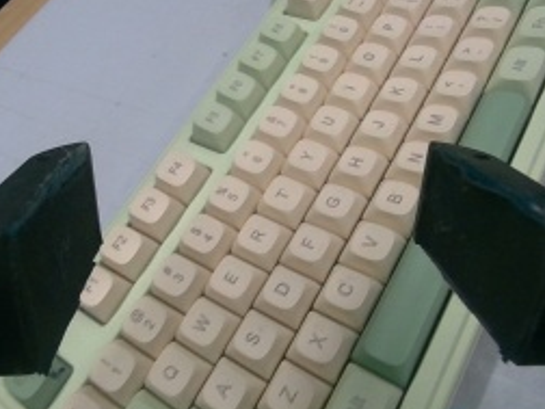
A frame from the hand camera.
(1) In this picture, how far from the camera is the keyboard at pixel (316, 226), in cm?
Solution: I'd say 17.5 centimetres.
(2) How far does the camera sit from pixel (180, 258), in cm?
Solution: 17.1 centimetres.
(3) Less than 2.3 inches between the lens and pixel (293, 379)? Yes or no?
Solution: no
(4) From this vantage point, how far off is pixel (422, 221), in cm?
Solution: Roughly 10.9 centimetres.
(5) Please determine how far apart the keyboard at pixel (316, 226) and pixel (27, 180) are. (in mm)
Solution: That's roughly 110 millimetres.
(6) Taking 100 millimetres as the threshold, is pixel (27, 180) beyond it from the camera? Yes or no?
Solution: no
